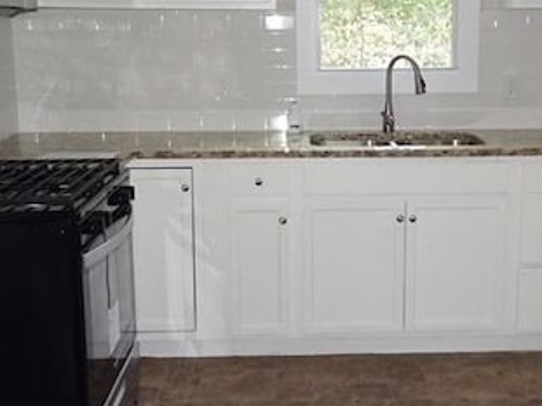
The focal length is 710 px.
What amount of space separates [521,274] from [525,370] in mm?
399

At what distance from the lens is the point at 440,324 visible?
3152 mm

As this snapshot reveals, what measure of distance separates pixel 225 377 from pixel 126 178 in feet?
3.07

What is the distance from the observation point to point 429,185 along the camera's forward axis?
300cm

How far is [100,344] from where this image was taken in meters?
2.36

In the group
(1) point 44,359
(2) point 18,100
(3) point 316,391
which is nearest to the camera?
(1) point 44,359

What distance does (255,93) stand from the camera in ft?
11.4

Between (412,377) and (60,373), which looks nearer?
(60,373)

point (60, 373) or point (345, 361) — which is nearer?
point (60, 373)

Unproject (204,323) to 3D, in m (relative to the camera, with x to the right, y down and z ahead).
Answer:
(-0.28, 0.51, 3.18)

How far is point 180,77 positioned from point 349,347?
4.91ft

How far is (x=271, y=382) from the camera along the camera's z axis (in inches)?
120

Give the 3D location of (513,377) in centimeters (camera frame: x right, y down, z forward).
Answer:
(101, 72, 300)

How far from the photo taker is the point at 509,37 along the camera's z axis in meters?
3.37

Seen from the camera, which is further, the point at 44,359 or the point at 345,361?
the point at 345,361

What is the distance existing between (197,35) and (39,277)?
1658 millimetres

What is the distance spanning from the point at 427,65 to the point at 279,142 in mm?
871

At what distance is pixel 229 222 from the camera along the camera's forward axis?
308cm

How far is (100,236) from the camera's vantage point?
7.55 feet

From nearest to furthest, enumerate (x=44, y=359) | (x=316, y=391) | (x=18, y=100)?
(x=44, y=359) → (x=316, y=391) → (x=18, y=100)

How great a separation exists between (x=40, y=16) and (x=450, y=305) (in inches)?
92.0

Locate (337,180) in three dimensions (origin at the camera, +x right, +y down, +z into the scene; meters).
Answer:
(0.28, -0.10, 3.01)

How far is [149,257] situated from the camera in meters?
3.11
